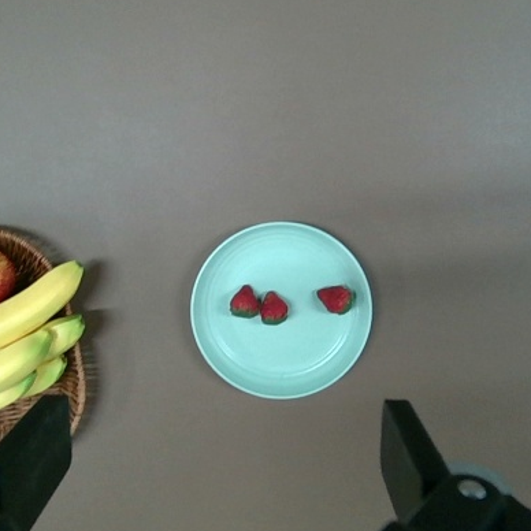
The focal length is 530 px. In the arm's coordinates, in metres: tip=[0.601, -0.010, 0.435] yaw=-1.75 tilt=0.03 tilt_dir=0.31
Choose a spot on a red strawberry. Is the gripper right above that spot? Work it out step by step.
Red strawberry: at (335, 297)
Going straight down, the gripper lands at: (258, 261)
Gap right in the image ≈ 0.085 m
Gap up in the image ≈ -0.037 m
Image right, in the arm's axes = (cos(yaw), sin(yaw)) = (cos(-1.75), sin(-1.75)) = (-0.178, -0.984)
Image up, in the arm's axes = (-sin(yaw), cos(yaw)) = (0.984, -0.178)
Move = gap right * image right + gap up * image up = 0.085 * (-0.178, -0.984) + (-0.037) * (0.984, -0.178) = (-0.052, -0.077) m
New position = tip + move = (0.601, -0.010) + (-0.052, -0.077) = (0.549, -0.087) m
Distance to move = sqrt((-0.052)^2 + (-0.077)^2) = 0.093 m
Lined up (within 0.02 m)? 0.093 >= 0.02, so no
